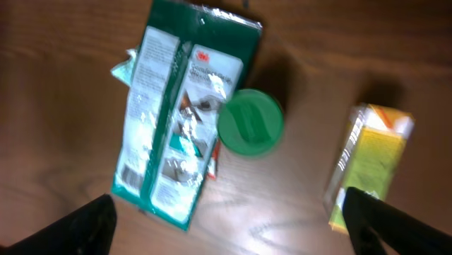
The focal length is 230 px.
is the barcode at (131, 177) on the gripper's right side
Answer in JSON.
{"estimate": false}

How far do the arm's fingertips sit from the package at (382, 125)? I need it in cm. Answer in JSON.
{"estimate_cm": 19.7}

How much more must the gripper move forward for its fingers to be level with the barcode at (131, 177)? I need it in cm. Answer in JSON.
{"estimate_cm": 20.1}

